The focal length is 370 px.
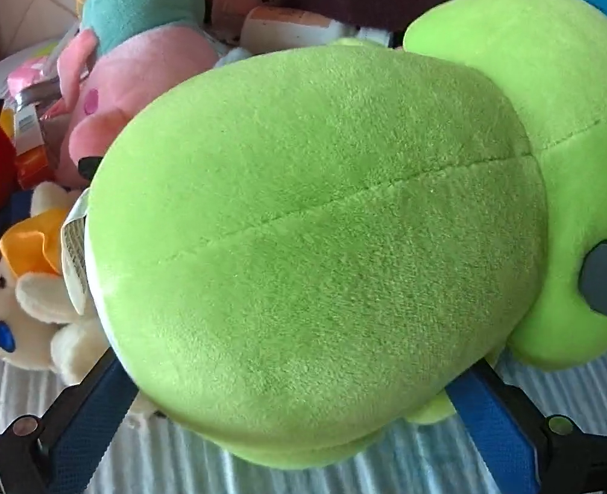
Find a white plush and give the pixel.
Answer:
(18, 309)

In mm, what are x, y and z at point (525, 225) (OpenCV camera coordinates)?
(50, -4, 73)

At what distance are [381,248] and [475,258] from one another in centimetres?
2.1

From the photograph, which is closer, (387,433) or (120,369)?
(120,369)

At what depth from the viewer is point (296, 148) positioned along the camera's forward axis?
6.5 cm

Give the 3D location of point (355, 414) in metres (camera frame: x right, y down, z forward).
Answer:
(0.011, 0.035, 0.072)

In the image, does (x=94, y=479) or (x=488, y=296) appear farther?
(x=94, y=479)

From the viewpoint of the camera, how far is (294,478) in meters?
0.119

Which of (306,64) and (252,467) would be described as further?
(252,467)

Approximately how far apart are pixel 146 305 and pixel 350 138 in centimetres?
5.1

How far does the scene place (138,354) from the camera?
0.240ft

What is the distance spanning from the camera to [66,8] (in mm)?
547

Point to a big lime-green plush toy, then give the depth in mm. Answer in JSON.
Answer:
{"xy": [319, 236], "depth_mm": 64}

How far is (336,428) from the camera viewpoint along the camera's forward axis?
74 mm

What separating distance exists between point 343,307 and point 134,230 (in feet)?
0.141

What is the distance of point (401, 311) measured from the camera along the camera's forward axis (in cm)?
6.8

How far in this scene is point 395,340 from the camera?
0.224 ft

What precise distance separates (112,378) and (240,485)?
0.068m

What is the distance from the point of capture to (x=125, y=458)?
0.122 meters
